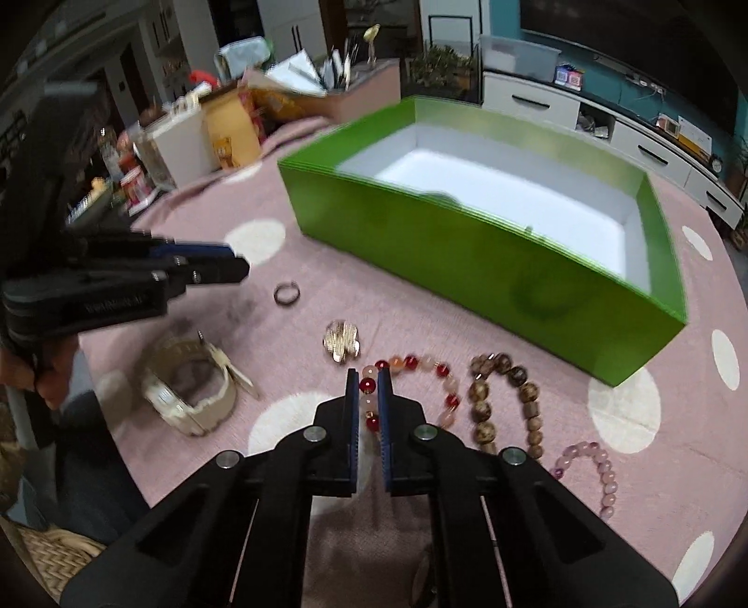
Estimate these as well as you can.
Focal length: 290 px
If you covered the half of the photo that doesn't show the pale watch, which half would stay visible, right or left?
left
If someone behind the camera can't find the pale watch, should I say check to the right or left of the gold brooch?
left
